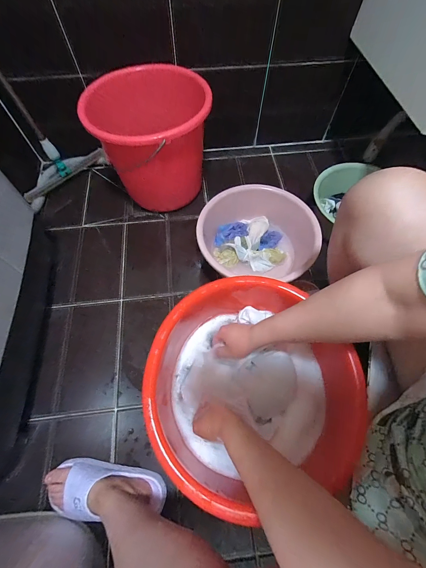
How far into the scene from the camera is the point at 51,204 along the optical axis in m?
0.962

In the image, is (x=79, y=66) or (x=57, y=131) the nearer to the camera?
(x=79, y=66)

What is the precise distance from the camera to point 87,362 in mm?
754

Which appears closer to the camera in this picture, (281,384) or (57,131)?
(281,384)

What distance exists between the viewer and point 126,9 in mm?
697

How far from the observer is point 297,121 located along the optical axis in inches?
53.85

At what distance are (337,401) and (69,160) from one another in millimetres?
1192

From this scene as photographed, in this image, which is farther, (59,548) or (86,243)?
(86,243)

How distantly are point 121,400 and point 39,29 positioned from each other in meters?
1.069

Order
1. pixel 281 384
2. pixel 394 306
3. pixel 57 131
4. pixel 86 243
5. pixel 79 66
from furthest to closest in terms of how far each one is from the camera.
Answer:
pixel 86 243, pixel 57 131, pixel 79 66, pixel 281 384, pixel 394 306

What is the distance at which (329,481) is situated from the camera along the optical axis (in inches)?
17.50

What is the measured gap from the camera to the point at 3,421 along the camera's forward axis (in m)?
0.577

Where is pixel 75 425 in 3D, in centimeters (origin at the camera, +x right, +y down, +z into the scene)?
(-39.8, 40.9, 73.2)

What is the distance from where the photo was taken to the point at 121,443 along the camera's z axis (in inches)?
23.80

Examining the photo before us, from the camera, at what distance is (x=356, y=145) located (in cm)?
108.4

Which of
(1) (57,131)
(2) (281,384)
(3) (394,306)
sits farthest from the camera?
(1) (57,131)

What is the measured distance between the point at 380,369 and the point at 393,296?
7.50 inches

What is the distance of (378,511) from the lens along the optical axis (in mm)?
319

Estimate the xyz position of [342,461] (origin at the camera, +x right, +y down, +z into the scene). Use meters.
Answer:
(0.234, 0.321, 0.460)

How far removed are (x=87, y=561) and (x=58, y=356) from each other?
1.473 ft

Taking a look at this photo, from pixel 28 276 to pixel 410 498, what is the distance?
0.924 meters

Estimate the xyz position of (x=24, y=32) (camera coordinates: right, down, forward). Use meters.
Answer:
(-0.541, -0.721, 0.713)

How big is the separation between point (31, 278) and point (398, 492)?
0.913 meters
